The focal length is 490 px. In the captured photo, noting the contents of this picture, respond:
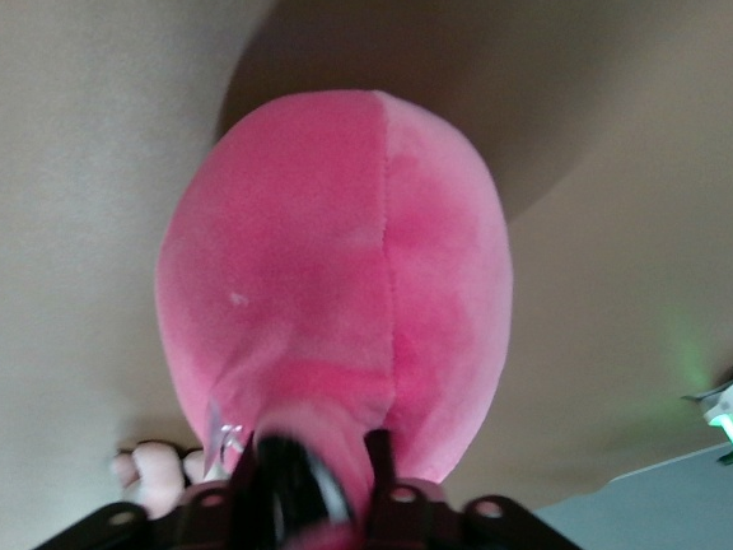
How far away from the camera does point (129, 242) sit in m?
0.269

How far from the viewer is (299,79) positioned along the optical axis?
198 millimetres

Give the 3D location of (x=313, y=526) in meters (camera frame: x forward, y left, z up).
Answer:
(0.111, 0.012, -0.057)

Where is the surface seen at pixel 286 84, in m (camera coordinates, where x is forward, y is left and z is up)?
(0.200, 0.032, 0.078)

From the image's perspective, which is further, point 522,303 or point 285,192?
point 522,303

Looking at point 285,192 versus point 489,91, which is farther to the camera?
point 489,91

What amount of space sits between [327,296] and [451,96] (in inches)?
4.64

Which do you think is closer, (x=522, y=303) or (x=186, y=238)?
(x=186, y=238)

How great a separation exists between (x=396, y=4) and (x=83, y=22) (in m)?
0.114

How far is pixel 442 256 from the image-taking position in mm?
149

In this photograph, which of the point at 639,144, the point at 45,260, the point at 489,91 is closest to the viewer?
the point at 489,91

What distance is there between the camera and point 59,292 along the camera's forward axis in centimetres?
30.1

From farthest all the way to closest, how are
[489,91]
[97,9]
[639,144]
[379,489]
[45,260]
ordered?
[45,260], [639,144], [489,91], [97,9], [379,489]

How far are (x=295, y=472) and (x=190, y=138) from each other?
0.160 meters

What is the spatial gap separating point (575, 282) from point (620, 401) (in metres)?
0.243

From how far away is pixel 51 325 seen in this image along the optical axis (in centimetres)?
33.0

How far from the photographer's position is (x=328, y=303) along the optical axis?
137 millimetres

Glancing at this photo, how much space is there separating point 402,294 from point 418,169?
4.1 cm

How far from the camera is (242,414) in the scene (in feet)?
0.443

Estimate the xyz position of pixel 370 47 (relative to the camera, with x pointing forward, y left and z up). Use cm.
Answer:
(19.0, -0.2, 8.8)

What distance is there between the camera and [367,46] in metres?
0.189

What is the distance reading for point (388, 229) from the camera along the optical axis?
0.473 ft

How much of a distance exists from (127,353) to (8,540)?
2.767ft
